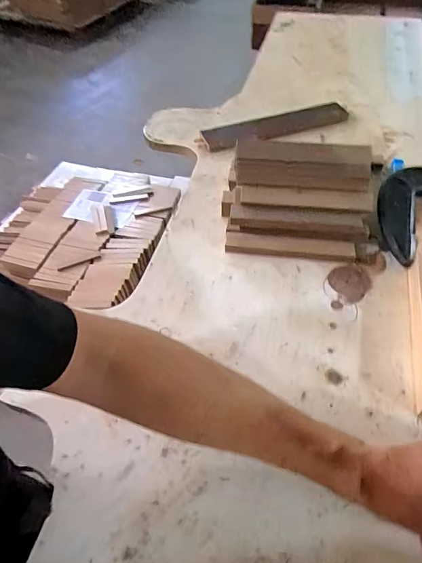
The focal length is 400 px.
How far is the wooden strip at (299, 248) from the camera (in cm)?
54.6
